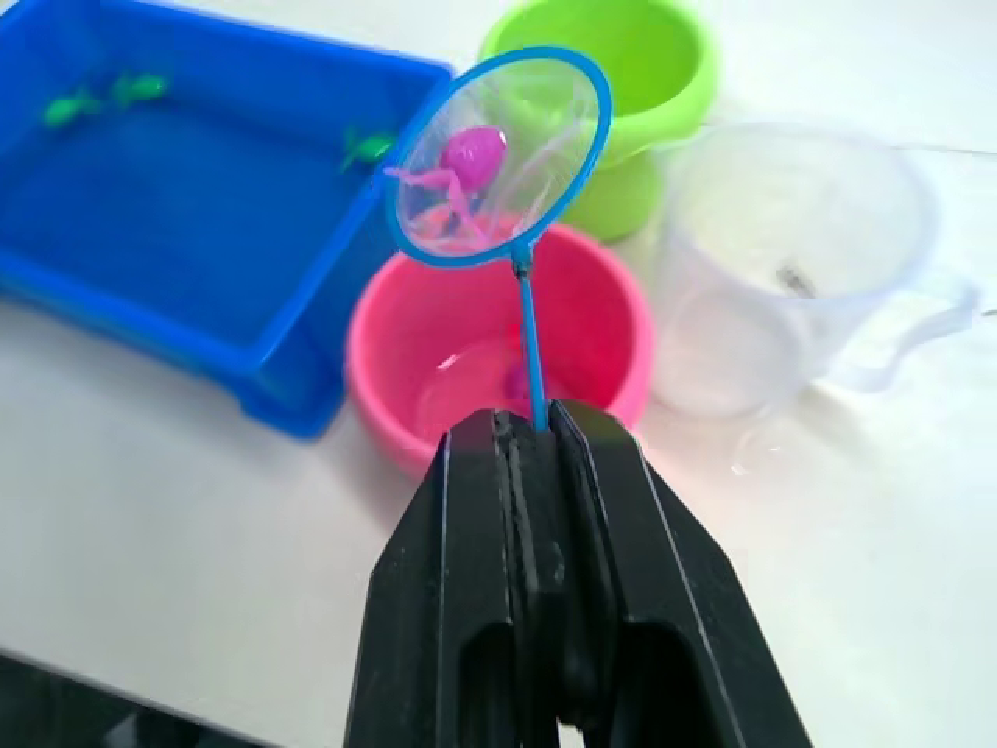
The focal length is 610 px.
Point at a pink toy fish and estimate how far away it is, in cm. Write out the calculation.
Location: (472, 155)
Edge pixels: (446, 193), (495, 126)
Span in pixels = √((495 − 446)² + (193 − 126)²) = 83 px
Physical span ≈ 2.5 cm
Depth = focal length × physical span ÷ span in pixels = 610 × 2.5 ÷ 83 = 18.4 cm
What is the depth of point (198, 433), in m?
0.303
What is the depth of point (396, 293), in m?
0.235
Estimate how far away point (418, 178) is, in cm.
18.8
